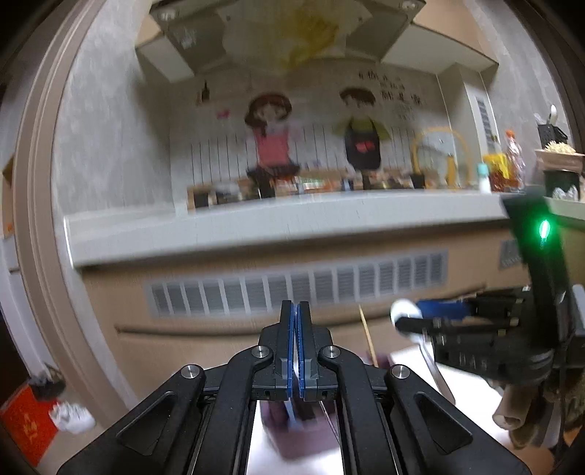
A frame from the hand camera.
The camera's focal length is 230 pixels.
distance camera pixel (157, 200)
Answer: Approximately 0.723 m.
Depth check: which is nearer the camera, pixel (153, 216) or pixel (220, 339)?
Answer: Pixel (220, 339).
How far back from the lens is pixel (278, 306)?
Answer: Approximately 0.361 m.
Length of the straight line joining pixel (469, 207) and pixel (322, 303)?
Answer: Approximately 0.324 m.
At what distance from the camera does pixel (469, 207) appear?
Answer: Approximately 0.315 m.
